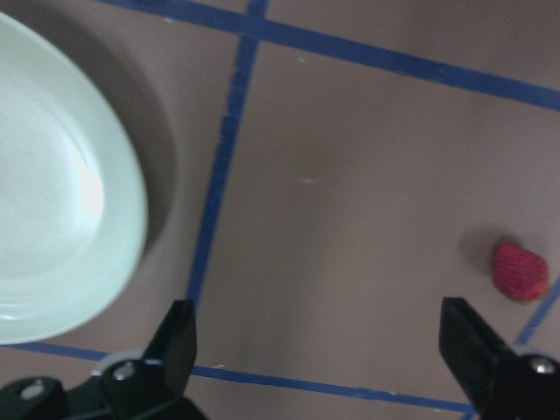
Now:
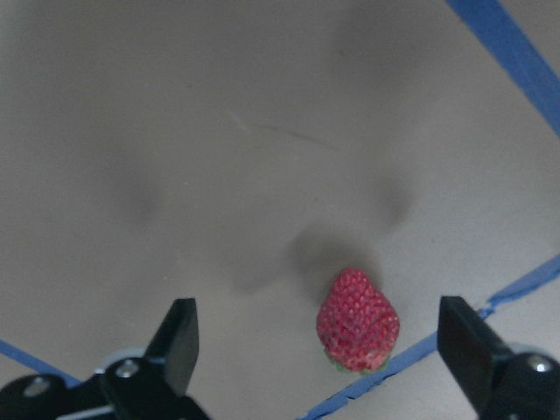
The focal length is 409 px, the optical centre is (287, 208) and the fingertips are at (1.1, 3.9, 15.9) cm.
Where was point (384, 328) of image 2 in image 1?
[539, 268]
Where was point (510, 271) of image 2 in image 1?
out of view
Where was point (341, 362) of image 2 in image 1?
[521, 298]
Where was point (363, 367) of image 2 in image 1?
[536, 294]
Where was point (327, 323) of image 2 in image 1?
[501, 280]
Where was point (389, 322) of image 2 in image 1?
[540, 263]
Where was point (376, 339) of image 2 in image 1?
[536, 275]
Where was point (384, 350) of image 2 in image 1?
[544, 280]
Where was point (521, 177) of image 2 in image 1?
out of view
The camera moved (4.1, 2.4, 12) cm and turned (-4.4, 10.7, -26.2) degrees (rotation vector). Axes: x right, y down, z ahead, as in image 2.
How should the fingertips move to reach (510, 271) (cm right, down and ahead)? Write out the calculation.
In image 1: out of view, so can't triangulate
Estimated depth ≈ 16.3 cm
Right of the camera = (x - centre x) * depth / focal length = (510 - 287) * 16.3 / 409 = 8.9 cm
Down from the camera = (y - centre y) * depth / focal length = (271 - 208) * 16.3 / 409 = 2.5 cm
From the fingertips = (right, down, depth) - fingertips = (8.9, 2.5, 16.3) - (1.1, 3.9, 15.9) = (7.8, -1.4, 0.4) cm
Is that point where the fingertips would close? no
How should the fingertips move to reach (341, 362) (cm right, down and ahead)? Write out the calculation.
In image 1: (521, 298)
Lens distortion: small
Without the rotation = (521, 298) rotated by (4.4, -10.7, 26.2) degrees = (378, 330)
Disparity in x = 378 - 341 = 37 px
Pixels from centre = 378 - 287 = 91 px
Depth = (focal length * move right - pixels from centre * move ahead) / disparity = (409 * 4.1 - 91 * 12) / 37 = (1676.9 - 1092) / 37 = 584.9 / 37 = 15.8 cm
Right of the camera = (x - centre x) * depth / focal length = (341 - 287) * 15.8 / 409 = 2.1 cm
Down from the camera = (y - centre y) * depth / focal length = (362 - 208) * 15.8 / 409 = 5.9 cm
From the fingertips = (right, down, depth) - fingertips = (2.1, 5.9, 15.8) - (1.1, 3.9, 15.9) = (1.0, 2.0, -0.1) cm
Is that point where the fingertips would close? no
